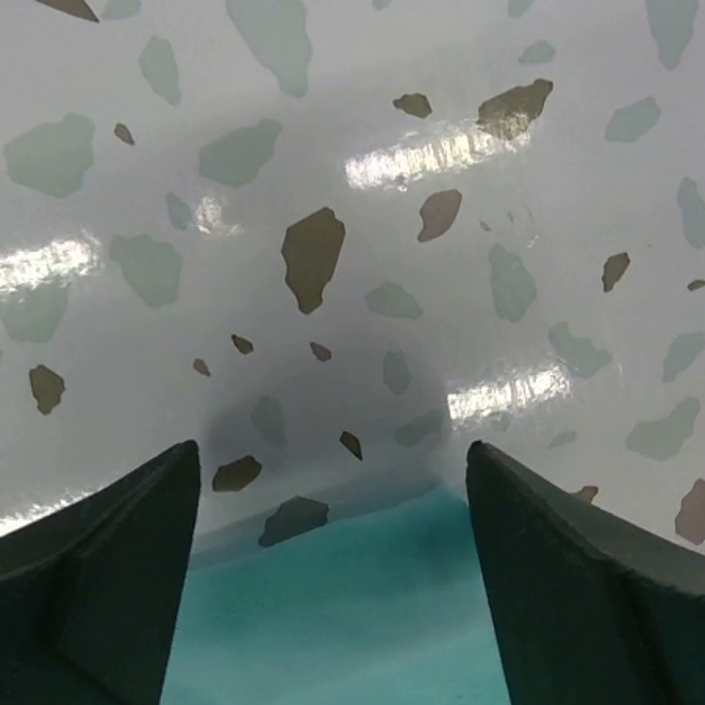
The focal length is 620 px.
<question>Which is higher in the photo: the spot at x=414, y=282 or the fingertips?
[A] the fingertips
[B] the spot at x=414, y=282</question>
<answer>B</answer>
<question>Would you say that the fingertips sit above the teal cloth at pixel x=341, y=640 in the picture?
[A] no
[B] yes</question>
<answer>B</answer>
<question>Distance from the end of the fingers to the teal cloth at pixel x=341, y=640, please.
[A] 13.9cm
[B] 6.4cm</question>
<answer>B</answer>
